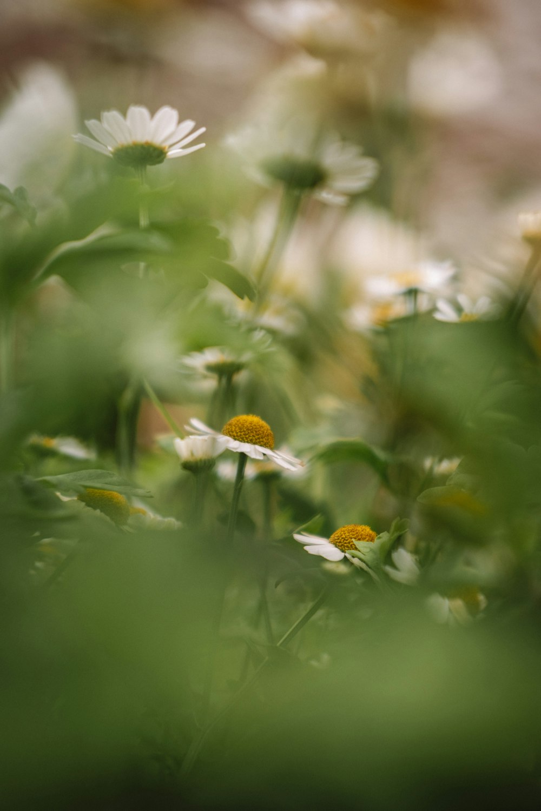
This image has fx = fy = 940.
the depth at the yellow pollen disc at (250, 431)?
Roughly 17.5 centimetres from the viewpoint.
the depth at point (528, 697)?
Roughly 10.0 centimetres from the viewpoint.
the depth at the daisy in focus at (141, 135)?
Roughly 17.8 centimetres from the viewpoint.
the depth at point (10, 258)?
Roughly 13.9 centimetres from the viewpoint.
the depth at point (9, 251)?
Roughly 14.0 centimetres from the viewpoint.
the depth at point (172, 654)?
Roughly 10.1 centimetres from the viewpoint.
